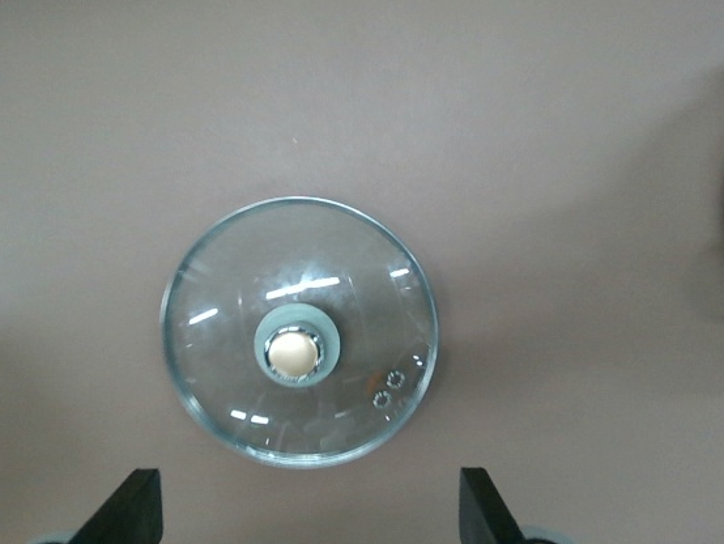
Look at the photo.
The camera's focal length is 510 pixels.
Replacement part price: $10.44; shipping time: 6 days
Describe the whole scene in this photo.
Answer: A round, clear glass lid with a pale central knob lies on a plain greyish-beige surface. Bright light reflections show on the glass, and two dark gripper fingers poke in at the bottom edge. A soft shadow falls across the right side.
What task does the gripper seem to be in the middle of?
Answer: Likely reaching for a glass lid
Are the camera and the surface at <655, 504> more than 0.27 m apart? Answer yes or no.
Answer: Yes
Tell me the distance from the viewpoint to the lid located at <224, 348>.
Answer: ~0.443 m
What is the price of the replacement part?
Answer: $10.44
What's the range from the camera to the surface at <714, 301>?
Answer: ~0.443 m
Less than 0.9 m between the lens and the surface at <664, 263>? Answer yes or no.
Answer: Yes
